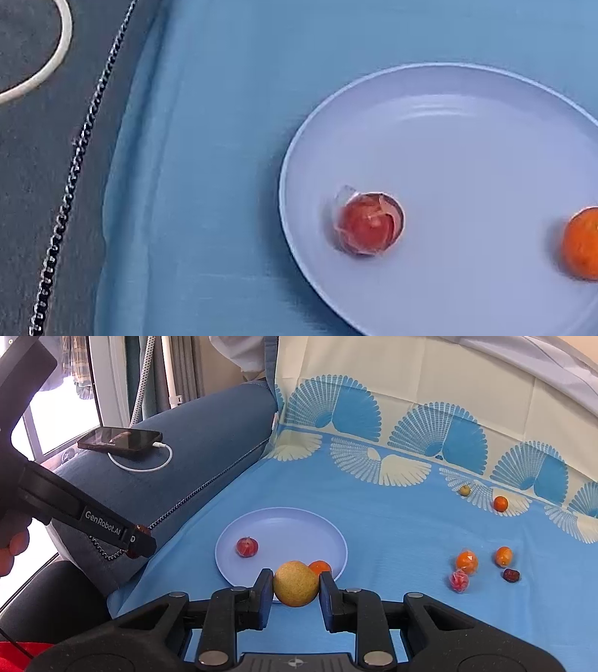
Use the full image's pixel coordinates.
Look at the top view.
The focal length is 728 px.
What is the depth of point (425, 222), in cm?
38.6
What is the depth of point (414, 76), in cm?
42.2
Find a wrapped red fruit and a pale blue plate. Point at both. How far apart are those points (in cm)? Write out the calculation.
Wrapped red fruit: pixel (370, 223), depth ≈ 35.9 cm
Pale blue plate: pixel (479, 318), depth ≈ 35.7 cm
Gap across the image ≈ 7.2 cm
Depth gap = 35.9 − 35.7 = 0.2 cm
Distance = √(gap across the image² + depth gap²) = √(7.2² + 0.2²) = 7.2 cm
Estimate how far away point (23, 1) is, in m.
0.28
